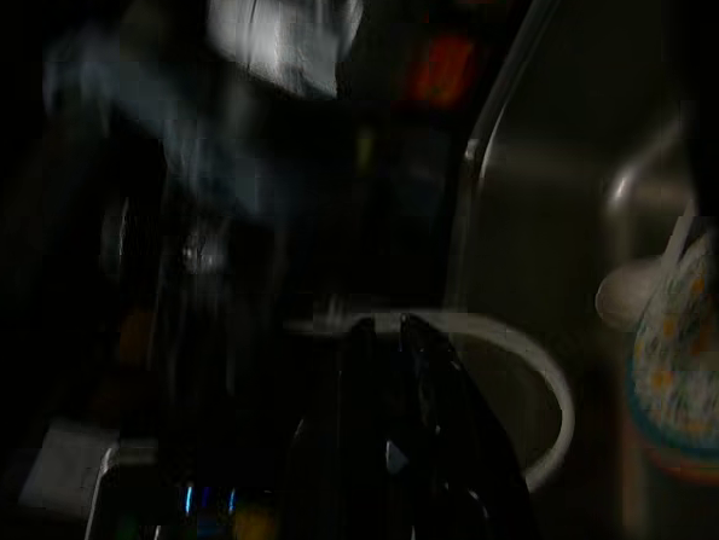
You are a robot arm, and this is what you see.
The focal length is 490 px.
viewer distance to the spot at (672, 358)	0.409 m
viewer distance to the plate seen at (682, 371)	0.394 m
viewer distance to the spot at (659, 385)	0.412 m
